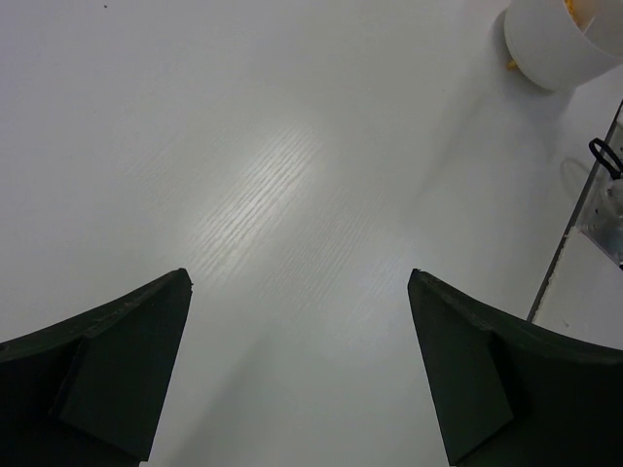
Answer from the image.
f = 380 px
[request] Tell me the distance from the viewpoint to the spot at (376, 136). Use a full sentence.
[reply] The distance between the camera and the spot at (376, 136) comes out to 0.412 metres.
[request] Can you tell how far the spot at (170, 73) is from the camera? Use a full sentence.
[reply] The camera sees the spot at (170, 73) at a depth of 0.349 metres.
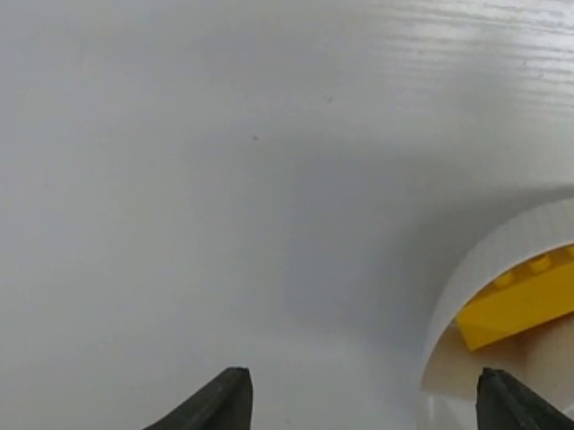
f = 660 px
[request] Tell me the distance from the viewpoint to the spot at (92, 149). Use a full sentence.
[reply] The distance between the camera and the spot at (92, 149) comes out to 0.356 metres.
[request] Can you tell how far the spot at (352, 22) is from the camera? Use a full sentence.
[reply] The camera sees the spot at (352, 22) at a depth of 0.305 metres.
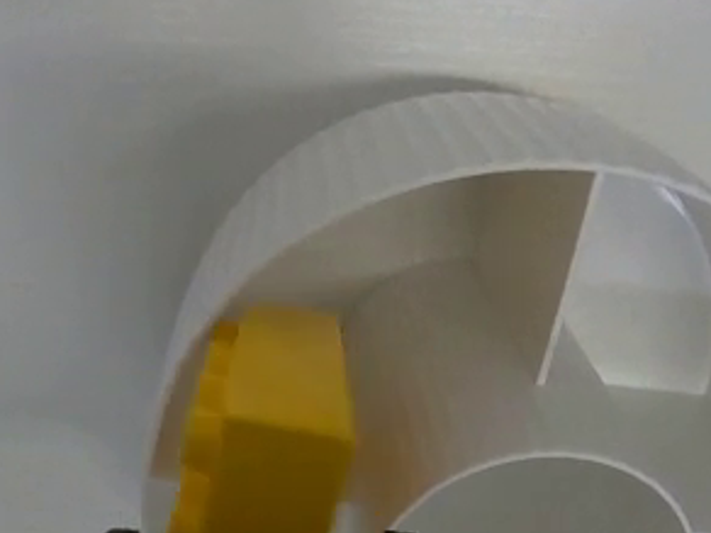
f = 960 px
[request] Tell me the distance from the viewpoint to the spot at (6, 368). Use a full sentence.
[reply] The distance between the camera and the spot at (6, 368) comes out to 0.278 metres.
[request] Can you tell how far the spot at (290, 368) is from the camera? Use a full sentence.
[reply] The camera sees the spot at (290, 368) at a depth of 0.154 metres.
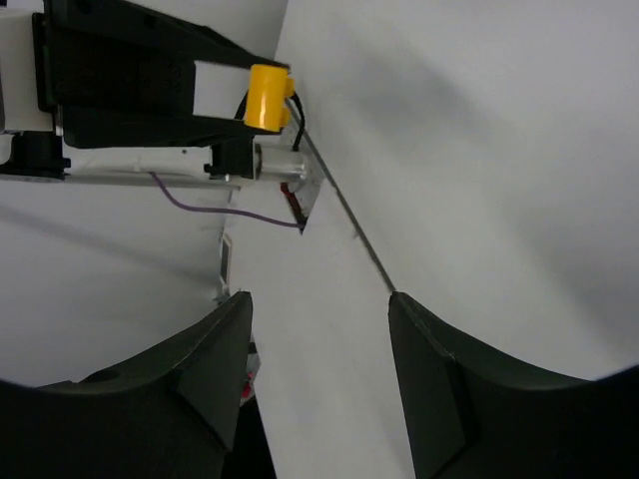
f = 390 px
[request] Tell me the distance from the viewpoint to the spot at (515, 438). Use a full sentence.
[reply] The distance between the camera and the spot at (515, 438) comes out to 0.055 metres.
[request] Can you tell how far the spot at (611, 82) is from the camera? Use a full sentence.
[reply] The camera sees the spot at (611, 82) at a depth of 0.263 metres.
